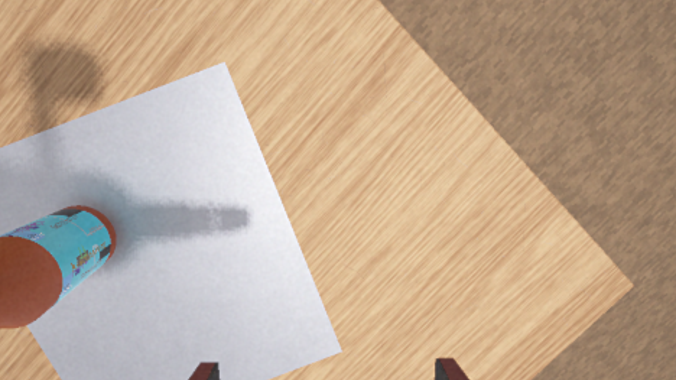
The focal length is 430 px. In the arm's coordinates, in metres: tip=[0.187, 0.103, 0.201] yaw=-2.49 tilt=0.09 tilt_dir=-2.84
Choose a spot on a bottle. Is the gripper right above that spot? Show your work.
Bottle: pixel (18, 275)
Going straight down, the gripper lands at: (298, 206)
Error right in the picture ≈ -0.193 m
Error up in the picture ≈ -0.010 m
Picture right, in the arm's axes = (cos(yaw), sin(yaw)) = (cos(-2.49), sin(-2.49)) = (-0.795, -0.606)
Picture up, in the arm's axes = (-sin(yaw), cos(yaw)) = (0.606, -0.795)
Move = error right · picture right + error up · picture up = -0.193 · (-0.795, -0.606) + (-0.010) · (0.606, -0.795) = (0.147, 0.125) m
Target = tip + move = (0.187, 0.103) + (0.147, 0.125) = (0.334, 0.228) m
Length of the move = √(0.147² + 0.125²) = 0.193 m
Lined up (within 0.02 m)? 0.193 ≥ 0.02, so no
